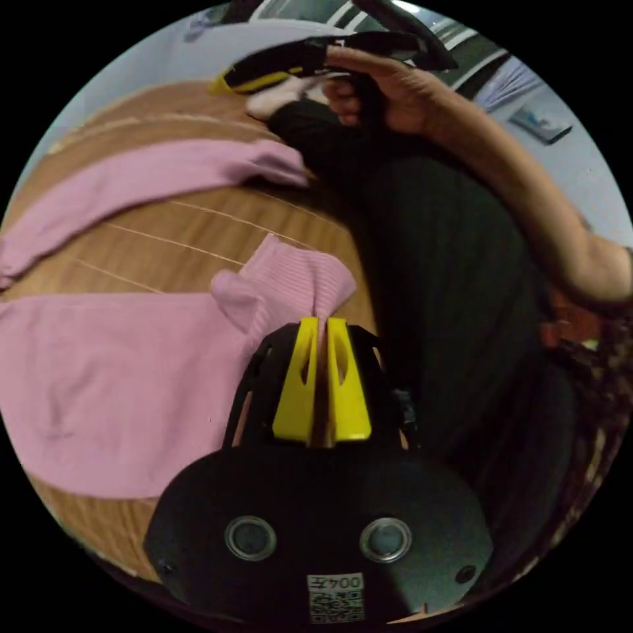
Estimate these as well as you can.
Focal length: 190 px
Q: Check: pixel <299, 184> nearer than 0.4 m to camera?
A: Yes.
